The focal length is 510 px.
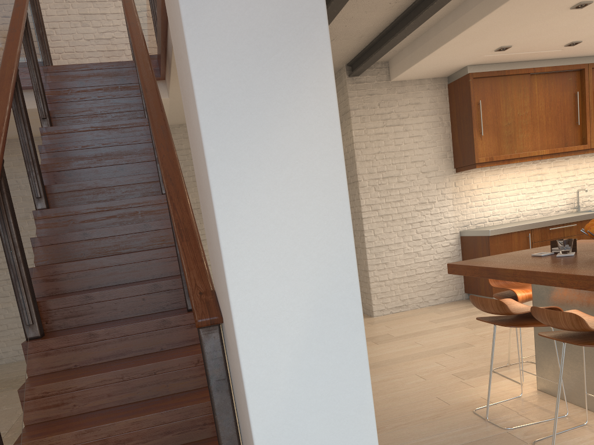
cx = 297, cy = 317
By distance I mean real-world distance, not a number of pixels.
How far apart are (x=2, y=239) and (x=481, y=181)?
576 cm

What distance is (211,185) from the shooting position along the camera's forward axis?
5.10 feet

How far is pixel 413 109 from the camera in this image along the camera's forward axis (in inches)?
244

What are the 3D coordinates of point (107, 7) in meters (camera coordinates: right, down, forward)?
(-2.45, -4.00, 6.53)

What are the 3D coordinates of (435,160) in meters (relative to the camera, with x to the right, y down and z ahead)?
(1.75, -1.97, 6.36)

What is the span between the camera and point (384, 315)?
256 inches

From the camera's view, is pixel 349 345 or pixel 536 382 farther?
pixel 536 382

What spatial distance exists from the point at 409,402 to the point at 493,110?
4.22m

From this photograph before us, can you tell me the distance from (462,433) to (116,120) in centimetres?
406

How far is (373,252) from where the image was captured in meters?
6.33

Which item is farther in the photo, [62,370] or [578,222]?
[578,222]

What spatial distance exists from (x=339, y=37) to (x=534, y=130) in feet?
9.37

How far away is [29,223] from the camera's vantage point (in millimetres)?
3176

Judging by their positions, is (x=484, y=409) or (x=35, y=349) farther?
(x=484, y=409)

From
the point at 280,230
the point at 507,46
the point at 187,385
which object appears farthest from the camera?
the point at 507,46

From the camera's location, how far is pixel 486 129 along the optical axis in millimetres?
6019

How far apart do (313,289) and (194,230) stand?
0.85 meters

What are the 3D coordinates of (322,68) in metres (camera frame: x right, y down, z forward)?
(0.08, -0.78, 1.59)

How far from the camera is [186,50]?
149cm

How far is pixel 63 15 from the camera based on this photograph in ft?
21.1

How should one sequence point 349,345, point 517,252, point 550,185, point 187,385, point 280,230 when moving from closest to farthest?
point 280,230 < point 349,345 < point 187,385 < point 517,252 < point 550,185

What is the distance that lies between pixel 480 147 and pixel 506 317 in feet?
12.2

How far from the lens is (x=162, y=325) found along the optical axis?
2.90 m
